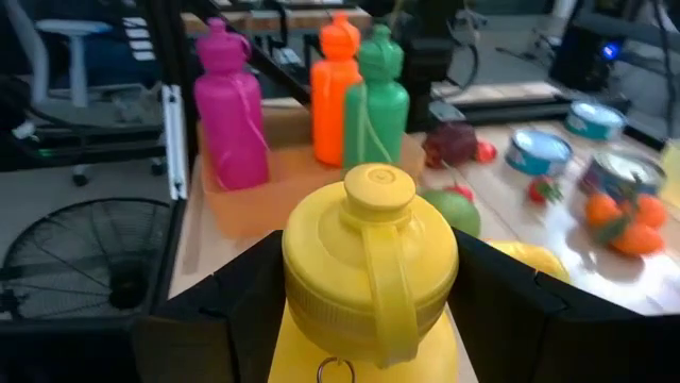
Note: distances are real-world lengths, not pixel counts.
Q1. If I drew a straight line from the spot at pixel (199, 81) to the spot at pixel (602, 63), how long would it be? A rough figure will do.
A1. ~361 cm

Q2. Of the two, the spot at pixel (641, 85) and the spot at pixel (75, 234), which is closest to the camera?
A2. the spot at pixel (75, 234)

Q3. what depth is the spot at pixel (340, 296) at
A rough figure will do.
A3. ~8 cm

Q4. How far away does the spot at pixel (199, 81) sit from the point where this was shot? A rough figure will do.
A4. ~38 cm

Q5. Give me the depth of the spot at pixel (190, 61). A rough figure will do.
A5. ~46 cm

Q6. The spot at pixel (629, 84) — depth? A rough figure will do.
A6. ~296 cm

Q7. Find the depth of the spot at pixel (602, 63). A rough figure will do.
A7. ~291 cm

